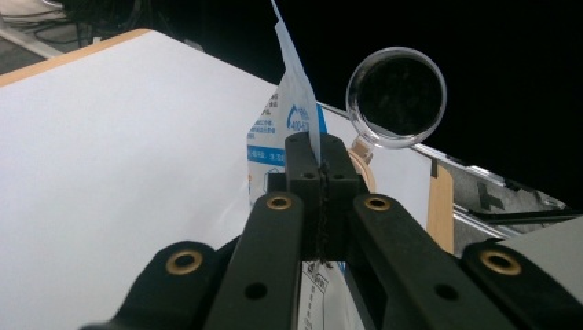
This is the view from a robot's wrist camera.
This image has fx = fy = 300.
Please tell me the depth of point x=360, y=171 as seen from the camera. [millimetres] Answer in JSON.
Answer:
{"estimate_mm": 251}
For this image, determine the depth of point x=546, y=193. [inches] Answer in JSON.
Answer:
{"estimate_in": 54.7}
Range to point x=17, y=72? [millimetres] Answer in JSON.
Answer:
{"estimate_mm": 369}
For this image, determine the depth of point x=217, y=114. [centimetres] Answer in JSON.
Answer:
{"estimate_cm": 39.8}
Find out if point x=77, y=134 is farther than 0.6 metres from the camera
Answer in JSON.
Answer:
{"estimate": false}
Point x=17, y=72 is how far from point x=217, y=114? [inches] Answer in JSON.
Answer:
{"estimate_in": 9.8}
